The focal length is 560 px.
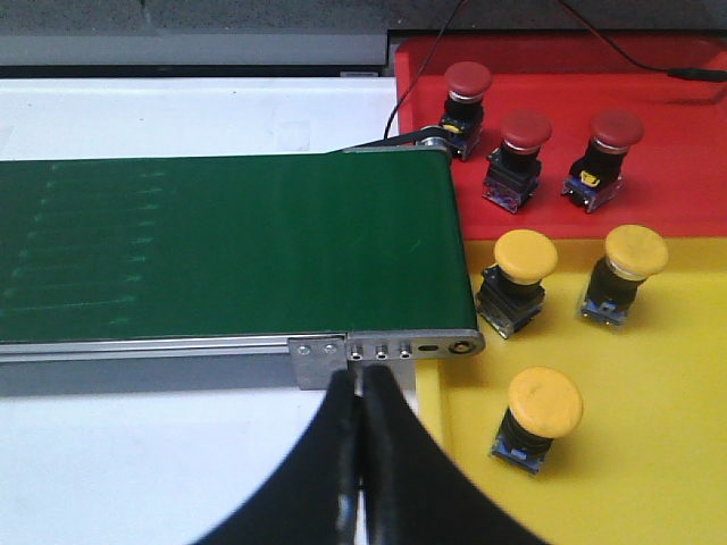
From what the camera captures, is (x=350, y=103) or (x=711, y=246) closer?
(x=711, y=246)

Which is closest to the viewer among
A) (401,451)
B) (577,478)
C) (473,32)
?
(401,451)

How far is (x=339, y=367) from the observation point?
34.5 cm

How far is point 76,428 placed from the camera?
0.362 metres

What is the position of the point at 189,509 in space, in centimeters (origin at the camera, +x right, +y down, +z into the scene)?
(-10.0, 14.7, 33.2)

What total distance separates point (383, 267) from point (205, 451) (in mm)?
160

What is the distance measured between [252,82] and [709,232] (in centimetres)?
42.9

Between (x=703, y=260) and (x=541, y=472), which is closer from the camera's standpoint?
(x=541, y=472)

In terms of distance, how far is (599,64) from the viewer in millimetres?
559

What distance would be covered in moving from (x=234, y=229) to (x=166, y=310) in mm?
69

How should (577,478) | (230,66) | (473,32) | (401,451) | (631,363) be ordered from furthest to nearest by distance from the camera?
(230,66)
(473,32)
(631,363)
(577,478)
(401,451)

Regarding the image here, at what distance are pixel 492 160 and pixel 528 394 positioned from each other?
21.1 centimetres

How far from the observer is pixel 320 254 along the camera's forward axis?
0.353 m

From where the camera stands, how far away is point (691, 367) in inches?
14.83

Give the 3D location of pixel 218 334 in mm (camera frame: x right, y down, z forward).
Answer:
(-81, 43, 320)

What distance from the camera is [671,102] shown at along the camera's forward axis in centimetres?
54.0

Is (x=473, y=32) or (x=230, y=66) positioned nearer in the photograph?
(x=473, y=32)

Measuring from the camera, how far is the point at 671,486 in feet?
1.085

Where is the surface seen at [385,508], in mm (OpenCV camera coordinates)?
(3, 30, 68)

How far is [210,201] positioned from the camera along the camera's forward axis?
0.380 m

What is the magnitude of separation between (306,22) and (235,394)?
343 millimetres

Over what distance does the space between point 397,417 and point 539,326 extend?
0.330m

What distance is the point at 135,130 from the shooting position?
0.534 m
